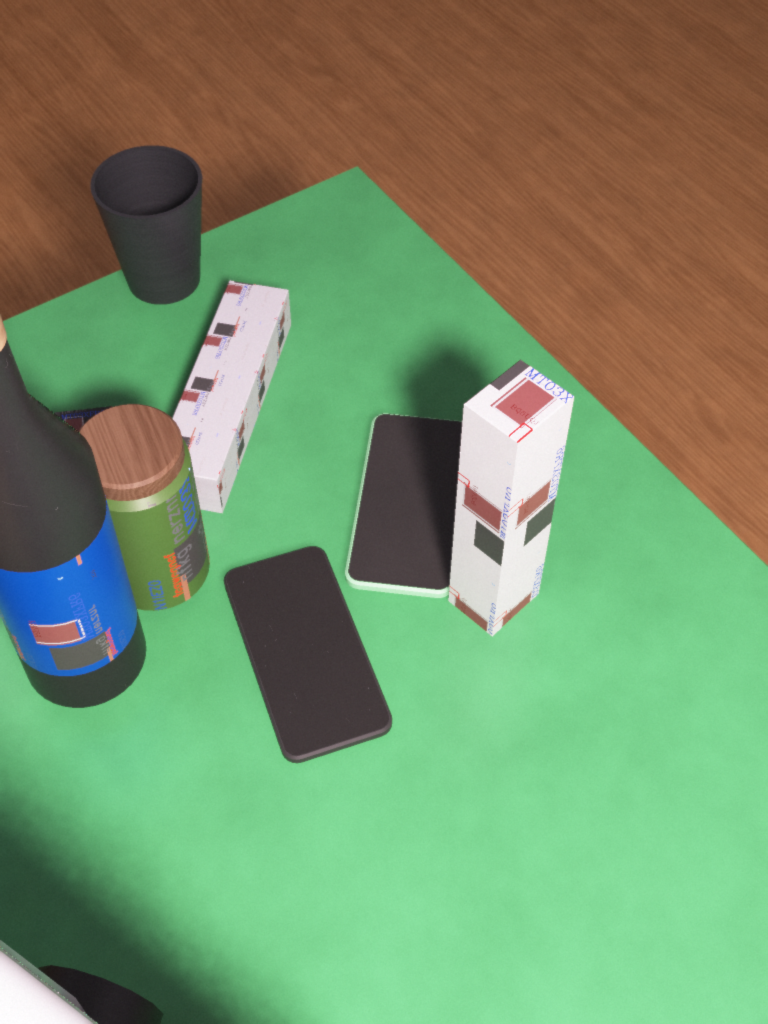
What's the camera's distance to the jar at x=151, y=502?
75.5 cm

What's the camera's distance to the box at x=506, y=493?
71.7 cm

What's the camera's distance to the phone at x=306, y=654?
81.8 cm

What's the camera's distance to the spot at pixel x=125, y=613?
76.8 cm

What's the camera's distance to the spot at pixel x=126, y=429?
76.4 cm

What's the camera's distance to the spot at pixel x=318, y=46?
274.3 cm

